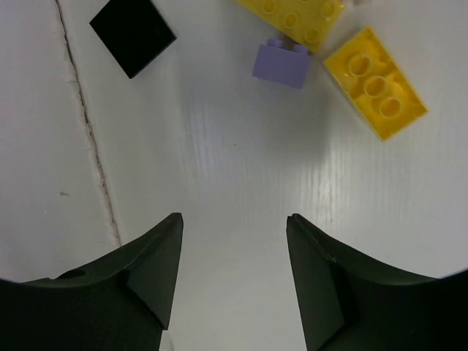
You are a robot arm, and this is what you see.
If a caption for this image read 'the black square is on the right, the small yellow lego at pixel x=363, y=67 is on the left', would the caption contain an error?

yes

Copying the photo's arrangement of the small yellow lego at pixel x=363, y=67 and the black square onto a shelf, which side would the small yellow lego at pixel x=363, y=67 occupy, right or left?

right

